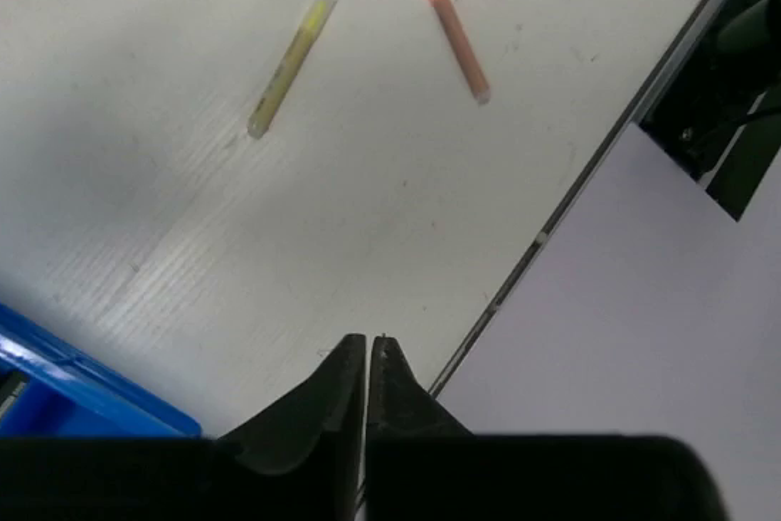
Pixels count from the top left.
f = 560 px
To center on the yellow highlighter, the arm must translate left.
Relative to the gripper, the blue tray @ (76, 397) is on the left.
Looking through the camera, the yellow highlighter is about 39 centimeters away.
